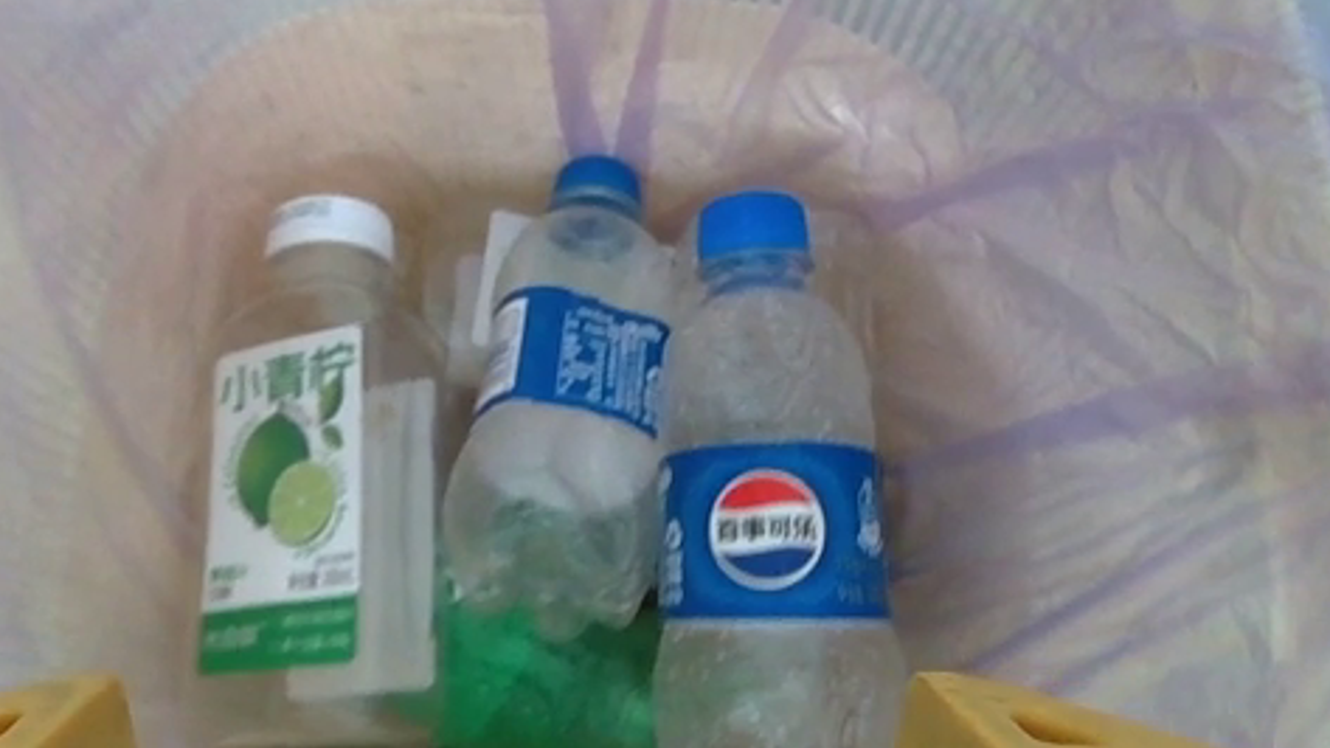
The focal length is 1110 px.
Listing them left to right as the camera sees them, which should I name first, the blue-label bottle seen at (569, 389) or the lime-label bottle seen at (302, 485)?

the lime-label bottle

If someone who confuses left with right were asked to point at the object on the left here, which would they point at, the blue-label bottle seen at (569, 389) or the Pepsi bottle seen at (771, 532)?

the Pepsi bottle

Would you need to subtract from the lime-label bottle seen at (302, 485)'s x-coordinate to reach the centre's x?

no

